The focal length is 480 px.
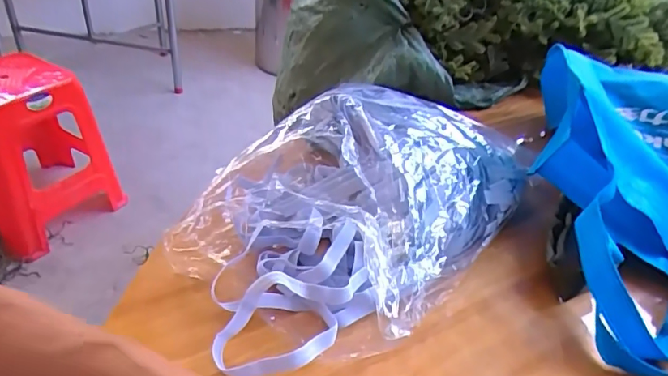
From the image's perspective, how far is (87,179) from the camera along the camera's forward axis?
143.5cm

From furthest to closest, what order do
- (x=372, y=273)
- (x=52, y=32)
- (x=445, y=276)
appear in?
(x=52, y=32)
(x=445, y=276)
(x=372, y=273)

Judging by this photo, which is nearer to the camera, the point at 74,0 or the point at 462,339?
the point at 462,339

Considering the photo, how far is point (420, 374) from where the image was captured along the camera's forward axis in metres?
0.358

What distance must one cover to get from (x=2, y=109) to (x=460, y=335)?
1327 millimetres

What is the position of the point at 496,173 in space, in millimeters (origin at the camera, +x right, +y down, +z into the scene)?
(159, -14, 482)

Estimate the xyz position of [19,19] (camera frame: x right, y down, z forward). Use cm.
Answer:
(-154.3, -82.9, 228.7)

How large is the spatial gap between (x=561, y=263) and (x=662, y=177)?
158 mm

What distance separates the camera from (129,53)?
2.389m

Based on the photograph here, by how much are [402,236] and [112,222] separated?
5.892 ft

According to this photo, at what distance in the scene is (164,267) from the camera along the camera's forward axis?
414mm

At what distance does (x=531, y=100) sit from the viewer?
28.83 inches

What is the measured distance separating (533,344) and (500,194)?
0.138 m

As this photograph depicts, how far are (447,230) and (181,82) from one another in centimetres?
224.7

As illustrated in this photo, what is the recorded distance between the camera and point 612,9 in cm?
76.2

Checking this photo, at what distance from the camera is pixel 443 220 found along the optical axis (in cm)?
40.2

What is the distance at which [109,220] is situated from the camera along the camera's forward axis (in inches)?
73.99

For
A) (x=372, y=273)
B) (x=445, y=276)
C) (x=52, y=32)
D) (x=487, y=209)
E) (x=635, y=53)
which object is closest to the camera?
(x=372, y=273)

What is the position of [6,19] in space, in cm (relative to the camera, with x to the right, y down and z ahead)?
(-160.6, -82.9, 228.4)

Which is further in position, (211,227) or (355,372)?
(211,227)

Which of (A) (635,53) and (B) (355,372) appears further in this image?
(A) (635,53)

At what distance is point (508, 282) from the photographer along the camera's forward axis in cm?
44.1

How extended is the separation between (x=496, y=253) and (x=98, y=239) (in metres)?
1.314
